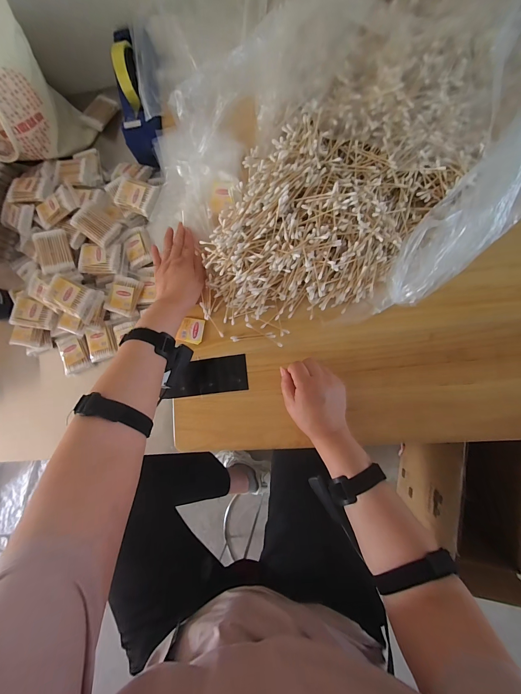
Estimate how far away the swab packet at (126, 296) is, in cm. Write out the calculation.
Edges: (128, 277), (117, 314)
True span ≈ 7.5 cm
Apparent span = √((128 - 117)² + (314 - 277)²) = 39 px
Focal length ≈ 290 px
Depth = focal length × true span / apparent span = 290 × 7.5 / 39 = 55.8 cm
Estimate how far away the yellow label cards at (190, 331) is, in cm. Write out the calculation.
Edges: (177, 332), (203, 332)
True span ≈ 4.6 cm
Apparent span = 203 - 177 = 26 px
Depth = focal length × true span / apparent span = 290 × 4.6 / 26 = 51.3 cm
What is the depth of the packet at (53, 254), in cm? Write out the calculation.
Edges: (49, 230), (57, 273)
True span ≈ 8.2 cm
Apparent span = √((57 - 49)² + (273 - 230)²) = 44 px
Depth = focal length × true span / apparent span = 290 × 8.2 / 44 = 54.0 cm
